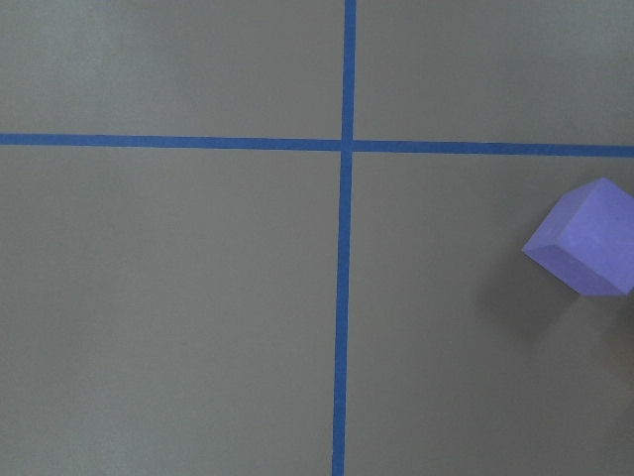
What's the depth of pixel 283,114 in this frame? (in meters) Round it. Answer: The depth is 0.40 m.
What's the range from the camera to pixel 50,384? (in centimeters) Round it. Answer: 38 cm.
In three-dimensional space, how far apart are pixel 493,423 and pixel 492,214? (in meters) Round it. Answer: Approximately 0.17 m.
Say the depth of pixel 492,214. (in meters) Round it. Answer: That's 0.38 m.
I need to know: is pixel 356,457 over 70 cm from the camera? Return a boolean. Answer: false
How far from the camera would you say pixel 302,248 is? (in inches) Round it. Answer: About 15 in from the camera.
